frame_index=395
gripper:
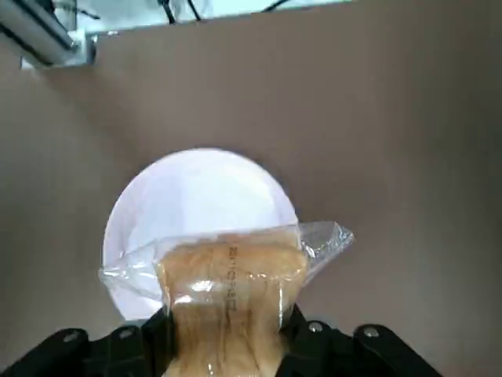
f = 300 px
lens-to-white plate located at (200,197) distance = 29 cm.
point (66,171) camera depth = 31 cm.
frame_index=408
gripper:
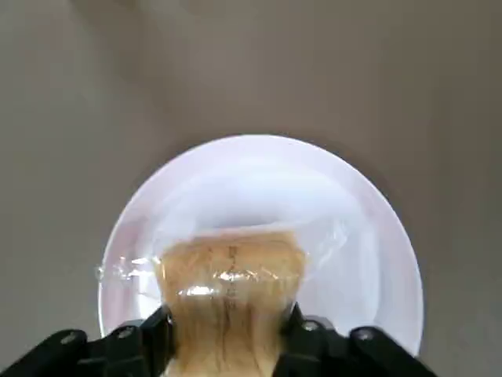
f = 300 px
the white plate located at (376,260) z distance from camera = 17 cm.
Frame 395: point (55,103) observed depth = 33 cm.
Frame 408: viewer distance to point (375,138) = 20 cm.
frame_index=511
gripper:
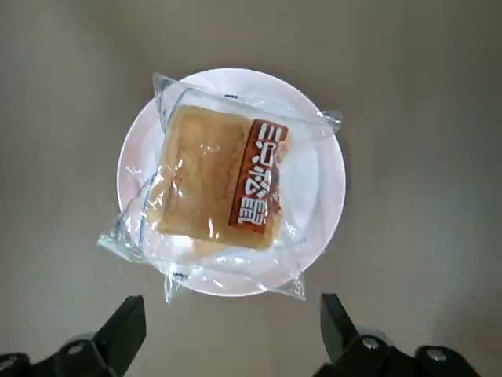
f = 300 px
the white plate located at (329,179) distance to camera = 25 cm.
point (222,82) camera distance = 24 cm.
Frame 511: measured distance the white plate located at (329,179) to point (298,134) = 5 cm.
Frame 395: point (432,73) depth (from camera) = 31 cm.
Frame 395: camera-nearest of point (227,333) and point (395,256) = Point (227,333).
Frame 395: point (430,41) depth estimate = 31 cm.
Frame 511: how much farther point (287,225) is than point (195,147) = 6 cm.
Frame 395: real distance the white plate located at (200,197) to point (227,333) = 20 cm.
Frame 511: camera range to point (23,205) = 26 cm.
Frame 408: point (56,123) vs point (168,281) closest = Point (168,281).
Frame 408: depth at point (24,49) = 23 cm.
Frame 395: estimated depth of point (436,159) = 29 cm.
